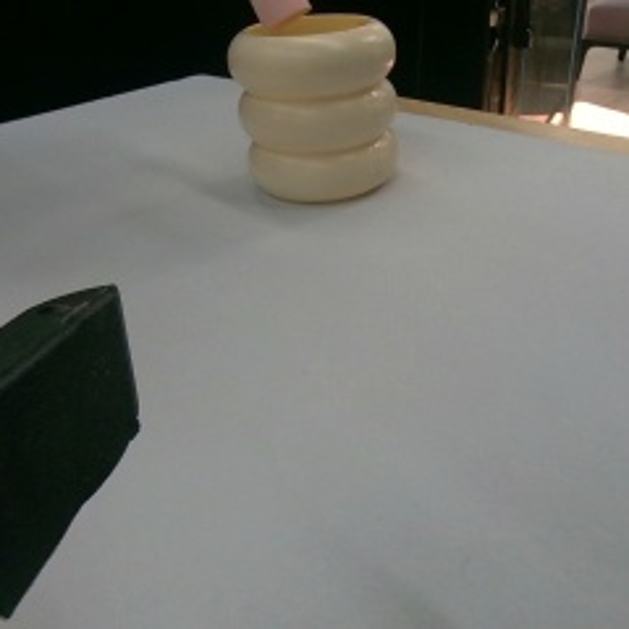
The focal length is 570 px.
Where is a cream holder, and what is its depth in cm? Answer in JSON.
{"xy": [310, 66], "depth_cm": 31.8}
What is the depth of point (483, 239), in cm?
31.9
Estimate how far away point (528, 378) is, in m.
0.223
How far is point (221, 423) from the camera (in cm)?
21.3
